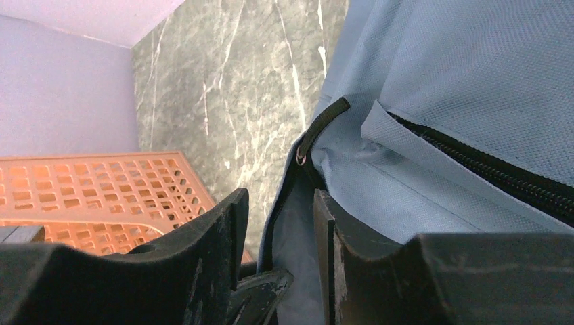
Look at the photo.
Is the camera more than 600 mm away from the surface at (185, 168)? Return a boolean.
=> false
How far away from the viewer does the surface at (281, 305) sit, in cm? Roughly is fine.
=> About 22 cm from the camera.
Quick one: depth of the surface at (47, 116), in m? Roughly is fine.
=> I'd estimate 0.55 m.
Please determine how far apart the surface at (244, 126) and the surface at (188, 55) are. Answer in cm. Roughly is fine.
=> I get 19 cm.
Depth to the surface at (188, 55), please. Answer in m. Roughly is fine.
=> I'd estimate 0.47 m.
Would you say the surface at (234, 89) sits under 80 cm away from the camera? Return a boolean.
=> true
